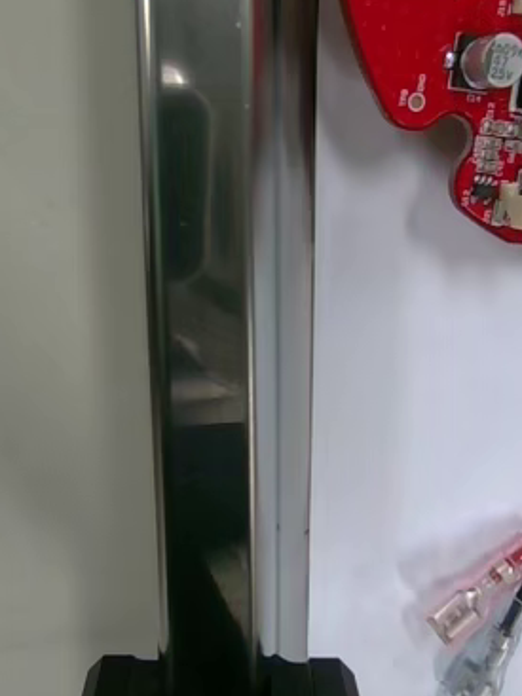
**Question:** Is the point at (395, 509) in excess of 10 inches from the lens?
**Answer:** no

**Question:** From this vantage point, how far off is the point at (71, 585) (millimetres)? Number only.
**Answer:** 137

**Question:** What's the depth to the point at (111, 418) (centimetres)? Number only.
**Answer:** 12.9

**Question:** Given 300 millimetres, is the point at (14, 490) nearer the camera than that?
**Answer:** yes

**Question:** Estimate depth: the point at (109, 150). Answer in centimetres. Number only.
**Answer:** 11.7

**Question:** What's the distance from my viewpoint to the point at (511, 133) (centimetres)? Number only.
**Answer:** 12.1

